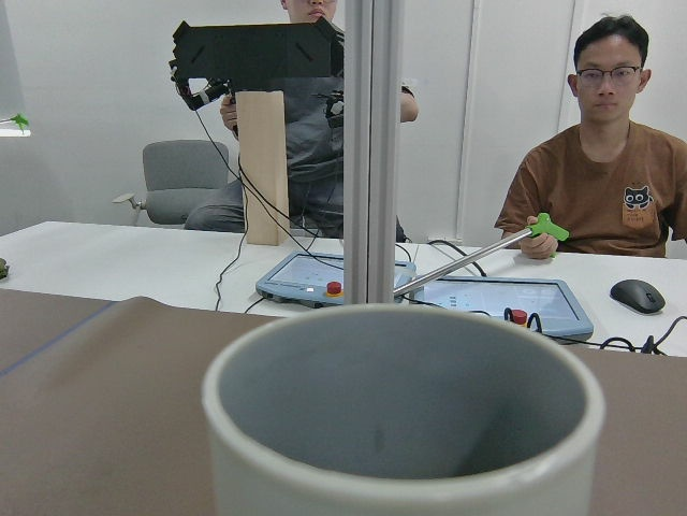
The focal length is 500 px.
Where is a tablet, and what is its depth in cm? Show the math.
Location: (550, 298)
Edges: (443, 278), (586, 316)
Apparent size = √((586 - 443)² + (316 - 278)²) = 148 px
Physical size ≈ 27.8 cm
Depth = focal length · physical size / apparent size = 500 · 27.8 / 148 = 93.9 cm
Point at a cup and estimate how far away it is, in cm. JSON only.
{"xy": [359, 409], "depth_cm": 15.0}
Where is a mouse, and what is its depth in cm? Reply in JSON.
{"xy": [638, 295], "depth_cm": 95.2}
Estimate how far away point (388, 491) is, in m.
0.08
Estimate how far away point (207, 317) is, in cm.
70.4
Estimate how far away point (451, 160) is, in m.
2.44
